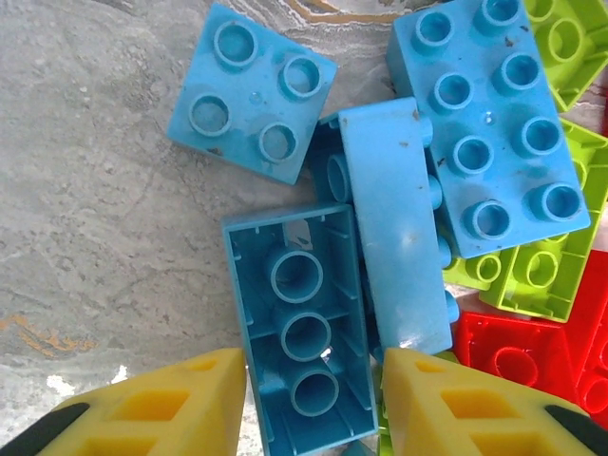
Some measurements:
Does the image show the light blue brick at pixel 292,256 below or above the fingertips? above
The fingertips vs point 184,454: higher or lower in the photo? higher
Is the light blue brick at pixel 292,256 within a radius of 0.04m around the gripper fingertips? yes
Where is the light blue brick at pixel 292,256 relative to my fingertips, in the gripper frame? left 0.006m, then up 0.024m, then forward 0.014m
